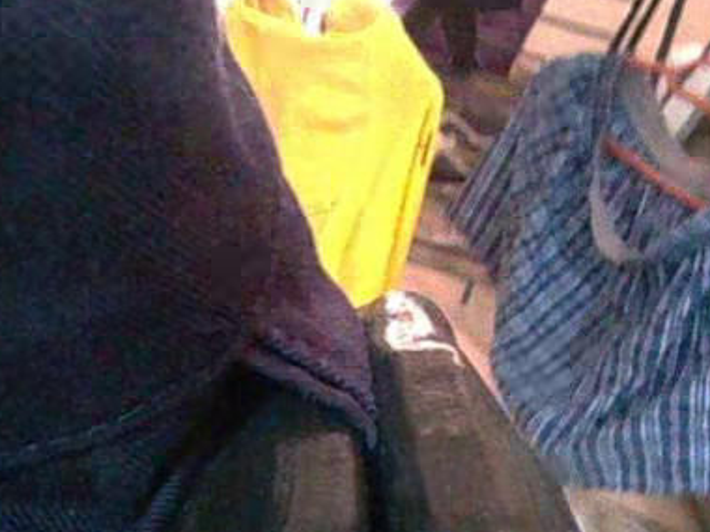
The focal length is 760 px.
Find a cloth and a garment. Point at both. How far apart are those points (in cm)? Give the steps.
Cloth: pixel (677, 348), depth ≈ 65.1 cm
Garment: pixel (350, 92), depth ≈ 62.8 cm
Difference across the image ≈ 35.5 cm
Depth difference = 65.1 - 62.8 = 2.3 cm
Distance = √(difference across the image² + depth difference²) = √(35.5² + 2.3²) = 35.6 cm
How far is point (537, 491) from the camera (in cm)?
6.1
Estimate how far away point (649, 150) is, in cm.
67.7
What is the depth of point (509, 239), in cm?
75.6
